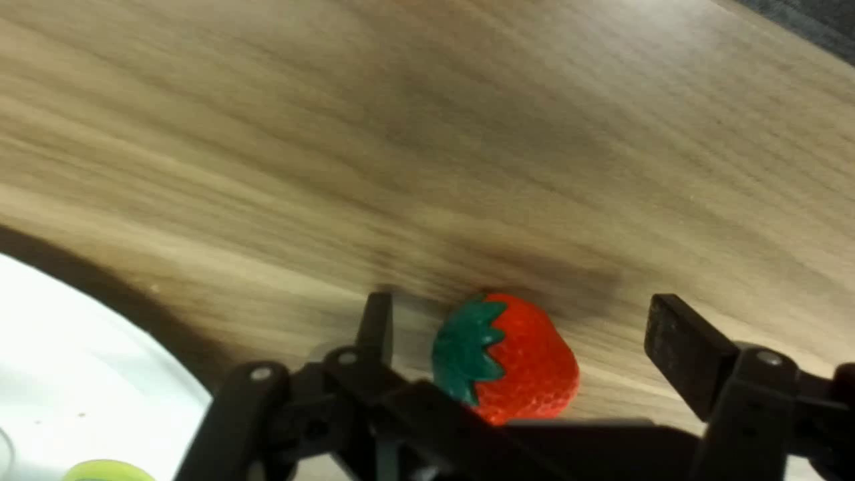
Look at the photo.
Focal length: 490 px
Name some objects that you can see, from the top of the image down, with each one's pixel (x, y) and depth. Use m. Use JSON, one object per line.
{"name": "red toy strawberry", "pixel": [500, 355], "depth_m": 0.138}
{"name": "white plate", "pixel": [79, 382], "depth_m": 0.174}

